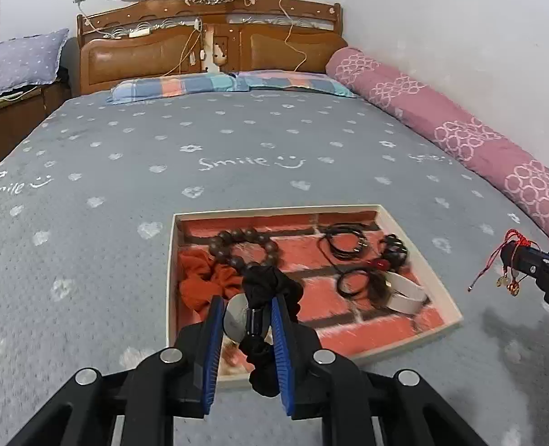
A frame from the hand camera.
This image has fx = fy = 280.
Can you tell if the spot at (124, 32) is more than 30 inches away from the camera? (Y/N) Y
Distance of the tray at (170, 272) from the lens, in inches? approximately 11.5 inches
In the actual world, the black scrunchie at (269, 284) is how far from the grey bedspread at (156, 137), in inches? approximately 28.4 inches
